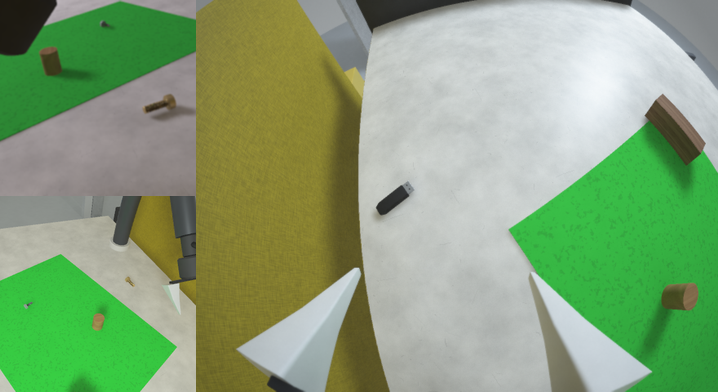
Along the camera's viewing axis, the block at x=675, y=129 is 19 cm out.
From the surface at x=451, y=8 to the plug at x=394, y=199 it is 54 cm.
In this image, the depth of the surface at x=391, y=313 is roughly 21 cm.
The picture puts the cylinder at x=677, y=296 at a depth of 13 cm.
